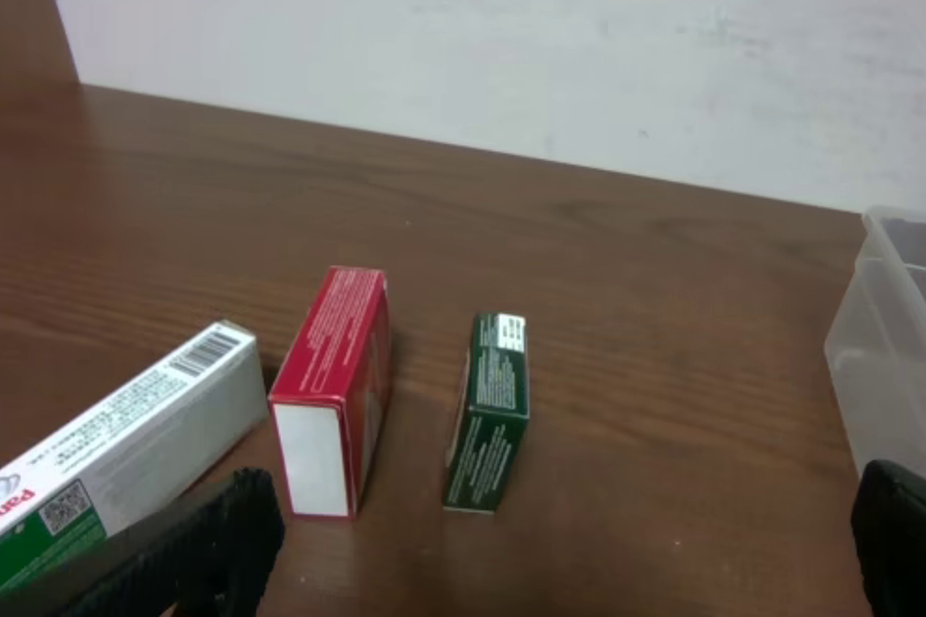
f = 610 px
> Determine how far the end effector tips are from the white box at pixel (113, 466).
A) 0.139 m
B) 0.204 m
B
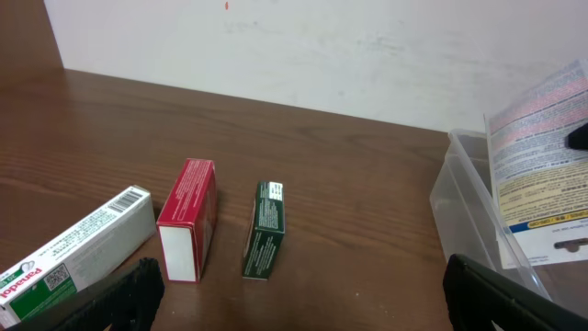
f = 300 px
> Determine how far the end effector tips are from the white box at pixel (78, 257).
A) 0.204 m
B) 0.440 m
A
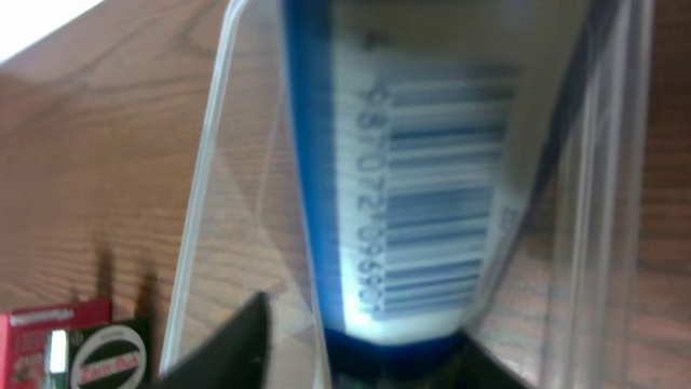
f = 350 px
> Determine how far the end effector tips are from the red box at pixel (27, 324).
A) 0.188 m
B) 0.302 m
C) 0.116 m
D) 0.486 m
B
